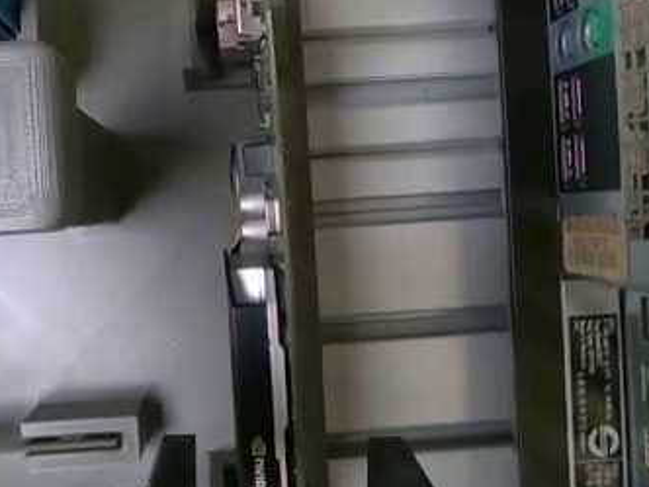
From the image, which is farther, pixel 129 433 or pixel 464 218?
pixel 464 218

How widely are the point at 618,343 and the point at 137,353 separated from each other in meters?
0.153

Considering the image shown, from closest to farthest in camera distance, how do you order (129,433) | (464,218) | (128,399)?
(129,433)
(128,399)
(464,218)

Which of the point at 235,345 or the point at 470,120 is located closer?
the point at 235,345

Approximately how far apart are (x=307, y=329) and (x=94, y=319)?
6.9 cm

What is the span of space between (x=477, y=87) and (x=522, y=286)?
68mm

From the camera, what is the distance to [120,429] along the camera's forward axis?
226 mm

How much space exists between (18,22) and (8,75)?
109 millimetres

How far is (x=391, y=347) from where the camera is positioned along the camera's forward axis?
265 mm

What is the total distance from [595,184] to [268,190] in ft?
0.328

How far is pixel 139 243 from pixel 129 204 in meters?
0.013

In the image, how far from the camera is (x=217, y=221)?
0.820 ft

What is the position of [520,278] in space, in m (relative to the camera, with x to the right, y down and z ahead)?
(0.060, 0.011, 0.250)

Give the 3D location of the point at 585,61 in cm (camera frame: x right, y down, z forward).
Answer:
(7.3, -5.1, 22.5)

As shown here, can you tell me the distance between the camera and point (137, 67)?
243mm

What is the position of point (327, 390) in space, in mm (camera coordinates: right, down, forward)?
(0, 49, 263)

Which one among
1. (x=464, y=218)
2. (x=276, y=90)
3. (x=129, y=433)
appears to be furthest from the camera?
(x=464, y=218)

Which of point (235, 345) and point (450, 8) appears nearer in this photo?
point (235, 345)

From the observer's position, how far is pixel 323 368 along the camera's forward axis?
26.2 cm

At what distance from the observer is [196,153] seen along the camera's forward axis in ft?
0.812

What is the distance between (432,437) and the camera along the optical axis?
10.58 inches

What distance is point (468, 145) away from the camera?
0.871ft

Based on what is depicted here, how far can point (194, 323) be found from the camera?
0.822 feet
